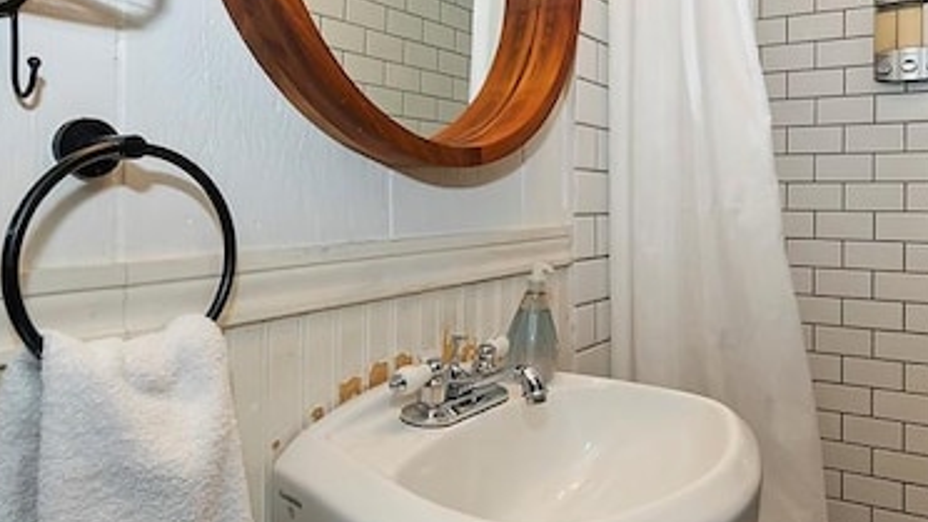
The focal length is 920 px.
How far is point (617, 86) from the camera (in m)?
1.47
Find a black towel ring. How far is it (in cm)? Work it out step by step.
Location: (91, 168)
Edge pixels: (6, 243), (203, 171)
Size in the image = √((203 − 6)² + (243 − 171)²) = 210 px
Physical size ≈ 17.1 cm
Distance = focal length × physical size ÷ size in the image = 920 × 17.1 ÷ 210 = 74.9 cm
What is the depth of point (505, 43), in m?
1.28
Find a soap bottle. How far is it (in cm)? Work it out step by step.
Location: (535, 328)
Edge pixels: (537, 265), (545, 383)
Size in the image = √((545 − 537)² + (383 − 265)²) = 118 px
Physical size ≈ 14.9 cm
Distance = focal length × physical size ÷ size in the image = 920 × 14.9 ÷ 118 = 116.2 cm
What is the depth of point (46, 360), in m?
0.69
